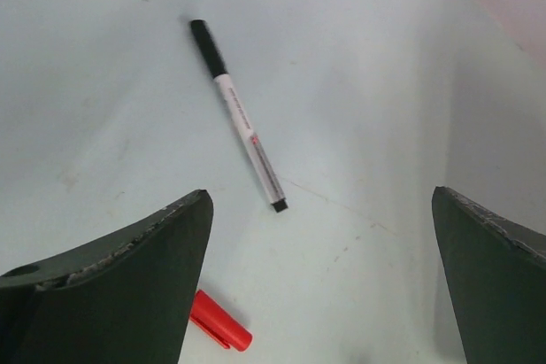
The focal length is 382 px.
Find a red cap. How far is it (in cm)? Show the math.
Position in the image: (221, 322)
Edge pixels: (209, 334), (228, 313)
Span in the image = sqrt((228 - 209)^2 + (334 - 313)^2) = 28 px
Physical span ≈ 1.5 cm
Distance = focal length * physical span / span in the image = 382 * 1.5 / 28 = 20.5 cm
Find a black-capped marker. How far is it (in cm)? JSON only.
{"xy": [236, 116], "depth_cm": 25.8}
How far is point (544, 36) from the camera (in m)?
0.567
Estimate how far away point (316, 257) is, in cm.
26.8
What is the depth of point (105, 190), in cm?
20.5
